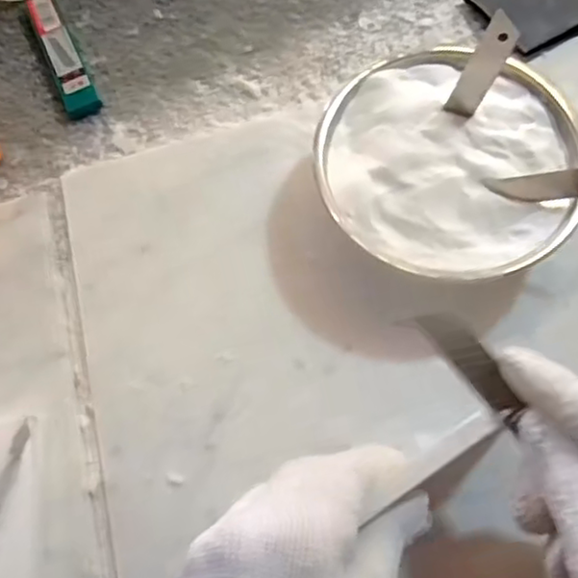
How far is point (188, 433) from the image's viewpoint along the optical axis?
37.9 cm

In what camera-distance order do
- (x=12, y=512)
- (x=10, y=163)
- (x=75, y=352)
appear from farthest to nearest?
(x=10, y=163) > (x=75, y=352) > (x=12, y=512)

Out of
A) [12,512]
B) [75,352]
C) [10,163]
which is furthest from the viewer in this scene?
[10,163]

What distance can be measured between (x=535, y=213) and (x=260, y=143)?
0.181m

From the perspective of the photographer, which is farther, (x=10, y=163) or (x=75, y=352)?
(x=10, y=163)

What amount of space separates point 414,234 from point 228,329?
0.396 feet

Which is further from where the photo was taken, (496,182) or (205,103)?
(205,103)

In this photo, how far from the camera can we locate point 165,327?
1.323ft

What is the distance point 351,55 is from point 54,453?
12.62 inches

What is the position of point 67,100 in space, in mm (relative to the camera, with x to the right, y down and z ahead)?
(-154, -131, 473)

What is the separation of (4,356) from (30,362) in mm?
16

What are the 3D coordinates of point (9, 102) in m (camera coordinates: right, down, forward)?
(-0.200, -0.133, 0.487)

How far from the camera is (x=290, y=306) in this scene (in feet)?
1.328

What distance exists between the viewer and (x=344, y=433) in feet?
1.242

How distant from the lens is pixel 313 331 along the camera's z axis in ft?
1.311

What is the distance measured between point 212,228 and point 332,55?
6.32 inches

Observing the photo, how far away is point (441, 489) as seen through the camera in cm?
35.7

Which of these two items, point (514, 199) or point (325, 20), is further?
point (325, 20)

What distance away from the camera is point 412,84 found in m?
0.397

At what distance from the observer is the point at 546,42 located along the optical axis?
1.486 feet

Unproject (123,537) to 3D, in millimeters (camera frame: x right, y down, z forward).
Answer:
(-85, 128, 366)

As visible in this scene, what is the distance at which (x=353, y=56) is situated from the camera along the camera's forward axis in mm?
476

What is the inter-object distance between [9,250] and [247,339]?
0.165 meters
